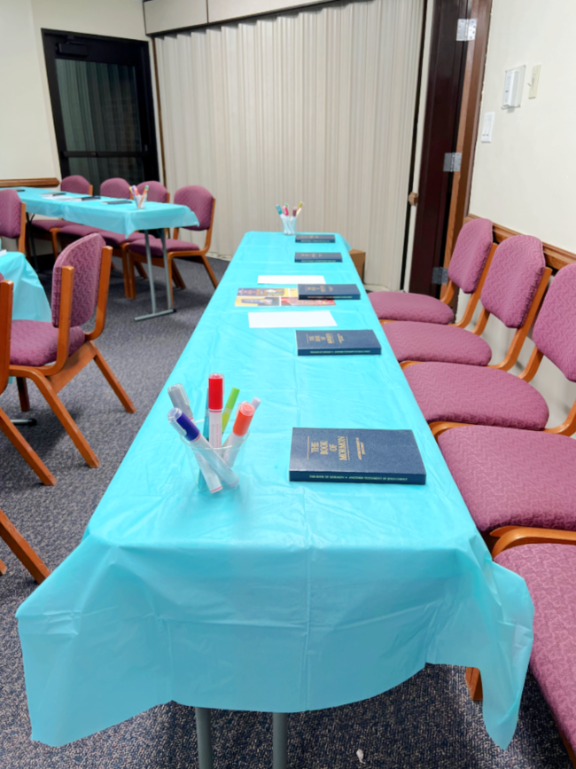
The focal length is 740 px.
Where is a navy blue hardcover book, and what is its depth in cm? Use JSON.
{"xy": [355, 456], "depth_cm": 121.8}
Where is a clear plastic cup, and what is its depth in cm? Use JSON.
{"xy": [221, 454], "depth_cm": 111.2}
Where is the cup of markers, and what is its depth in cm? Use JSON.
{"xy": [209, 435], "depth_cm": 111.9}
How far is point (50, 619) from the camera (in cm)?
102.7
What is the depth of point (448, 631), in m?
1.077
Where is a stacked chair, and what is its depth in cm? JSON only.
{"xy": [67, 334], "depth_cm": 232.2}
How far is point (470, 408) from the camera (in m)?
1.908
